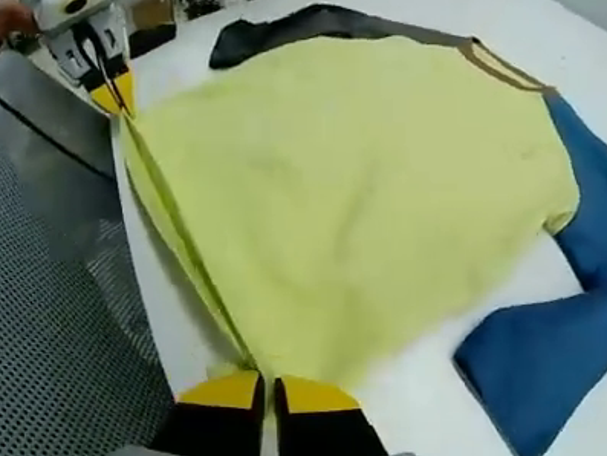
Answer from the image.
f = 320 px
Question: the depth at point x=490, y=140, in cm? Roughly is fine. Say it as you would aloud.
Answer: Twenty-three centimetres

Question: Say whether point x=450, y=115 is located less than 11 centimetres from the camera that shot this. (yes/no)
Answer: No

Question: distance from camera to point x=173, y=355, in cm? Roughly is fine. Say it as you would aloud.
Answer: Sixteen centimetres

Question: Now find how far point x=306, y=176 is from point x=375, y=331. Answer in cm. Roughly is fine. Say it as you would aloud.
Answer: Eleven centimetres

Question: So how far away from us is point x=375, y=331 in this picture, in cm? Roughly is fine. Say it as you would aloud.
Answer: Sixteen centimetres

